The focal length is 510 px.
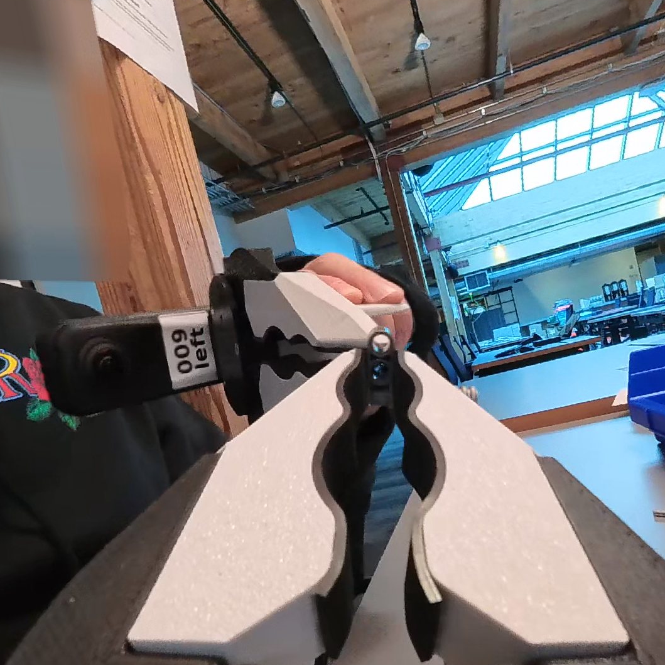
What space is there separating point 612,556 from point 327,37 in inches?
166.78

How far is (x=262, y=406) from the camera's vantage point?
10.04 inches

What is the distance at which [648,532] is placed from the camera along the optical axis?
1.019ft

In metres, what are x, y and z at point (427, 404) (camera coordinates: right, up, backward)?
(0.021, -0.017, -0.106)

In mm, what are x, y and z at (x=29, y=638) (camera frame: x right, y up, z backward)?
(-38, -39, -62)

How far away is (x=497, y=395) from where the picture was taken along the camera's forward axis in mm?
1159

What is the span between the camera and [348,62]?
4.110 metres

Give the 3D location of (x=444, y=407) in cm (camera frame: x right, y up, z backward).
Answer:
(2.4, -1.7, -10.5)

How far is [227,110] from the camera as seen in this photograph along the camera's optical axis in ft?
16.196

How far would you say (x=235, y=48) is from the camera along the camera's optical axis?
4.196 metres

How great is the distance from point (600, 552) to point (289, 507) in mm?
48

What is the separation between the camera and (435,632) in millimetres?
66

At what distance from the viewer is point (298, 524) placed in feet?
0.252

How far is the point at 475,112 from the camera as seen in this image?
206.29 inches
